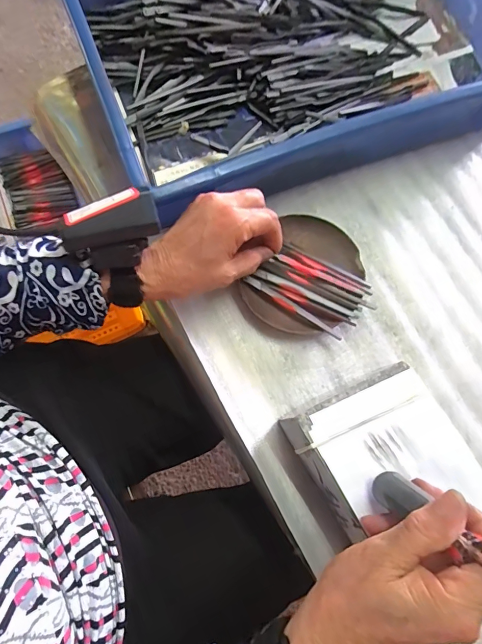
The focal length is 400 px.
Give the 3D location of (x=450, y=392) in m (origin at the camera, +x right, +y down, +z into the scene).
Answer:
(0.181, 0.069, 0.391)

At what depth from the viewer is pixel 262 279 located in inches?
15.04

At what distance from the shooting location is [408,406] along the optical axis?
31.8 centimetres

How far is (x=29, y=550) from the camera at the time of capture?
0.720 ft

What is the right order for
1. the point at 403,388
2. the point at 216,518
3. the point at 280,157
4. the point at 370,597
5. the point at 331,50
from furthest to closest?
the point at 331,50, the point at 216,518, the point at 280,157, the point at 403,388, the point at 370,597

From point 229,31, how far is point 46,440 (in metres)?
0.427

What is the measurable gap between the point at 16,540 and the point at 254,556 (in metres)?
0.252

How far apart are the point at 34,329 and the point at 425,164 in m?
0.420

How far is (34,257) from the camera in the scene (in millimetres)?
289

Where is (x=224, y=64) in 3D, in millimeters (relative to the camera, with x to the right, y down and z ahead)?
(-24, -250, 430)

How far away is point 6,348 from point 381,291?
35.4cm

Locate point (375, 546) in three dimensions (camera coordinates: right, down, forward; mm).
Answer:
(74, 131, 233)

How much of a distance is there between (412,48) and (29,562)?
0.617 m

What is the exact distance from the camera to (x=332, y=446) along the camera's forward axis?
301 millimetres

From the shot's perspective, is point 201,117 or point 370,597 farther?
point 201,117

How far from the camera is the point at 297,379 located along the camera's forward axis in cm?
37.6

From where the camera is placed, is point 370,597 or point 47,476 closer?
point 370,597

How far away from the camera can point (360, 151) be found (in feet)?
1.397

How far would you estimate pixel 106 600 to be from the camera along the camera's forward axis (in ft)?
0.870

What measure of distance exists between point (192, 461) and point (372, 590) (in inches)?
27.41

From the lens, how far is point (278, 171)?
0.388 m

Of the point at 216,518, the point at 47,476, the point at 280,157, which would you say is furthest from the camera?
the point at 216,518

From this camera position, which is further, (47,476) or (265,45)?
(265,45)
